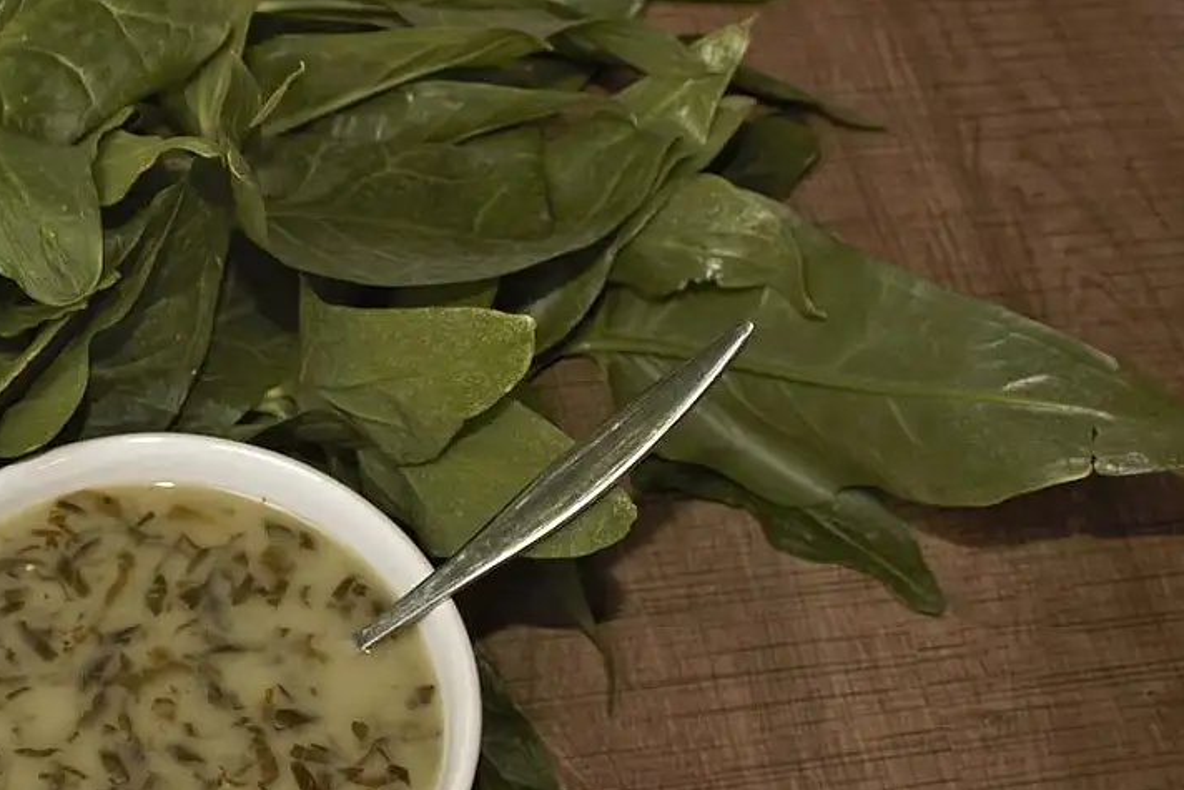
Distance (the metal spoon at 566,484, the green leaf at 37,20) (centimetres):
15.4
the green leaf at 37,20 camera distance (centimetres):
58.9
